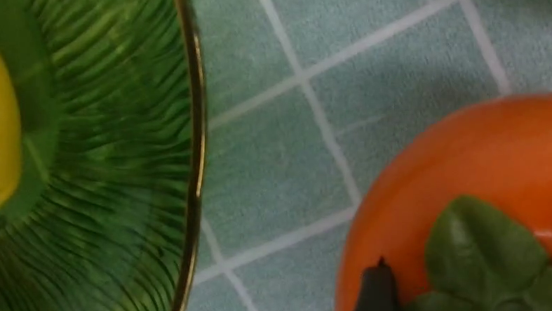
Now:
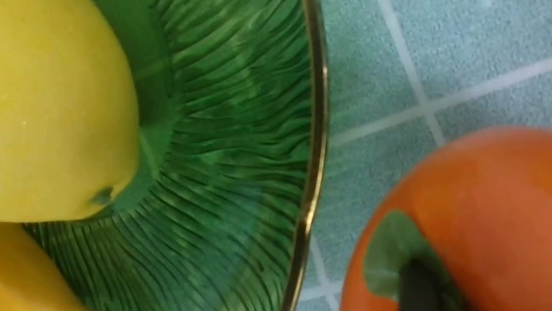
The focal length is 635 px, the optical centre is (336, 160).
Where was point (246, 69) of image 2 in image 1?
[127, 59]
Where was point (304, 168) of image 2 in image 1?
[191, 145]
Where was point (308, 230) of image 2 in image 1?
[198, 195]
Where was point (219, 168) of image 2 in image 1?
[110, 162]
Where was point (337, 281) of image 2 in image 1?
[232, 257]
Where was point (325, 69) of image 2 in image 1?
[195, 36]
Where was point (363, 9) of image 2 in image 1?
out of view
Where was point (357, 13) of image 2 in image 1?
out of view
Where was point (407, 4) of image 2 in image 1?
out of view
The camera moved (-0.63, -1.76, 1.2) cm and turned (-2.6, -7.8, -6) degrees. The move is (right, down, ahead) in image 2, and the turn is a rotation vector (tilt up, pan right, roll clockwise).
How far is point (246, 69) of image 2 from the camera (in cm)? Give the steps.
In image 1: (127, 59)
Lens distortion: small
Without the rotation = (127, 59) rotated by (2.6, 7.8, 6) degrees = (230, 17)
Shift in y = 17 - 69 = -52 px
Pixels from centre = 17 - 160 = -143 px
Depth = (focal length * move down - pixels from centre * move ahead) / shift = (635 * (-1.76) - (-143) * 1.2) / (-52) = (-1117.6 - (-171.6)) / (-52) = -946 / (-52) = 18.2 cm
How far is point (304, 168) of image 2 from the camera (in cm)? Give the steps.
In image 1: (191, 145)
Lens distortion: small
Without the rotation = (191, 145) rotated by (2.6, 7.8, 6) degrees = (283, 106)
Shift in y = 106 - 168 = -62 px
Pixels from centre = 106 - 160 = -54 px
Depth = (focal length * move down - pixels from centre * move ahead) / shift = (635 * (-1.76) - (-54) * 1.2) / (-62) = (-1117.6 - (-64.8)) / (-62) = -1052.8 / (-62) = 17.0 cm
